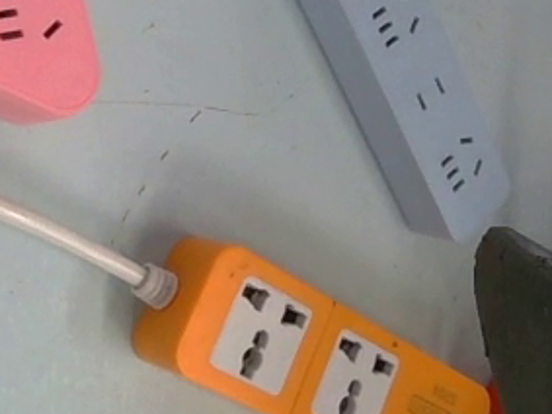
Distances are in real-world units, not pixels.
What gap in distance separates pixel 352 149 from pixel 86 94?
0.455ft

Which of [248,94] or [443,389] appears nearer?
[248,94]

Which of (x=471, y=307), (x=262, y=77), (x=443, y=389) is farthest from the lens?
(x=471, y=307)

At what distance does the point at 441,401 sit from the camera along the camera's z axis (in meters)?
0.357

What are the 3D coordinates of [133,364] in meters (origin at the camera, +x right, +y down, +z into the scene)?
(-0.052, 0.057, 0.308)

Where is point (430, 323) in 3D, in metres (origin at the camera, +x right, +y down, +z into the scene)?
(0.070, 0.053, 0.395)

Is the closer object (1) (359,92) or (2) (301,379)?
(2) (301,379)

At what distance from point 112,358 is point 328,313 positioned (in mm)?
81

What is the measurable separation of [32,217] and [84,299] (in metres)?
0.043

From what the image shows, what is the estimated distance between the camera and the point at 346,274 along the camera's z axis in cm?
36.4

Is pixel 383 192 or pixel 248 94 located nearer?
pixel 248 94

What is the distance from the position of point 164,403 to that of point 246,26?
147mm

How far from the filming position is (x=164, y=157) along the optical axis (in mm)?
310

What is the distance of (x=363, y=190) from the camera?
36.8 cm

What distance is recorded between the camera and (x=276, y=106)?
0.338 m

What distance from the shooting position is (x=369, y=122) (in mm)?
357

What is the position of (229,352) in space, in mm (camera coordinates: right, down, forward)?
(-17, 50, 295)

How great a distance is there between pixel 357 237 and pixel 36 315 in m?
0.144

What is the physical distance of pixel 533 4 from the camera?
0.427 metres

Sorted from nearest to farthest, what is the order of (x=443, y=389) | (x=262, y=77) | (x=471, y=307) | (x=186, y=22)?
(x=186, y=22)
(x=262, y=77)
(x=443, y=389)
(x=471, y=307)

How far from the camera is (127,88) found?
11.79 inches

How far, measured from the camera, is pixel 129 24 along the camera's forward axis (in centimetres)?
29.8

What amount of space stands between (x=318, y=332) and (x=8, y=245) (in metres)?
0.117
